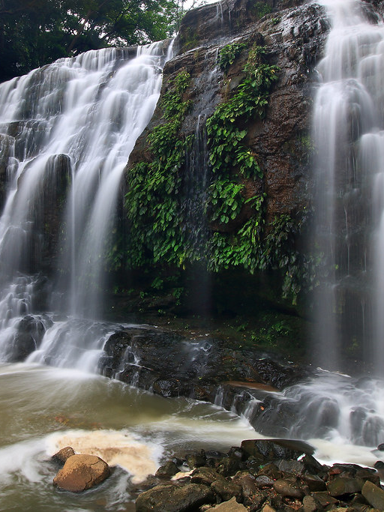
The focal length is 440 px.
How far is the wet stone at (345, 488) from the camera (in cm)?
428.5
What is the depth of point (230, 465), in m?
4.906
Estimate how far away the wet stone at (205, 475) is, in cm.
452.3
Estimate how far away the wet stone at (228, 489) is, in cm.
428.9
